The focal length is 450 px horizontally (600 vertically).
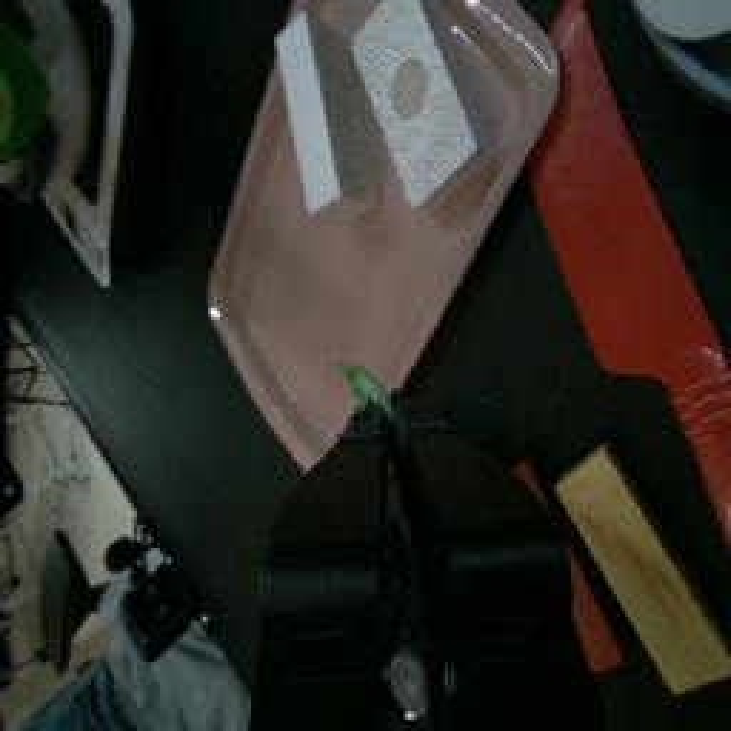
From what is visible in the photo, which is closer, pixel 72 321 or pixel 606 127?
pixel 606 127

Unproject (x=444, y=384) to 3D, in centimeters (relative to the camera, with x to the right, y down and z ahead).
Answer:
(4.0, 0.7, 22.9)

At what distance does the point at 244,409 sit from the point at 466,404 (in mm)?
176

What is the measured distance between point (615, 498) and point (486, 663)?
134 mm

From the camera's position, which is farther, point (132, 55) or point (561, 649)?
point (132, 55)

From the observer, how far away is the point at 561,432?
195 mm

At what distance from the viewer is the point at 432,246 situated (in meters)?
0.22

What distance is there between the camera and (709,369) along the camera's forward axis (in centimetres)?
15.7

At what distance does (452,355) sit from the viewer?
0.732ft

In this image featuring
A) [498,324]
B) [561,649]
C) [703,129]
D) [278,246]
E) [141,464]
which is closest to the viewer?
[561,649]

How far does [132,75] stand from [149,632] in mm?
350

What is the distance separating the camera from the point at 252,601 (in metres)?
0.35

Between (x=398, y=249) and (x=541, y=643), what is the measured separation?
181mm

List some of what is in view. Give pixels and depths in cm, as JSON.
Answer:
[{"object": "red board", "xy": [652, 286], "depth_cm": 16.4}, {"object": "green husk strip", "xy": [372, 392], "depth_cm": 12.8}]

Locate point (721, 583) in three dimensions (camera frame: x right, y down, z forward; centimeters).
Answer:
(13.3, 6.1, 16.6)

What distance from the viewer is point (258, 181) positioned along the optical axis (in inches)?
11.53

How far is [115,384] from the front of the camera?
46.3 centimetres

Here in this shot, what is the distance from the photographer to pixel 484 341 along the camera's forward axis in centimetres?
21.2
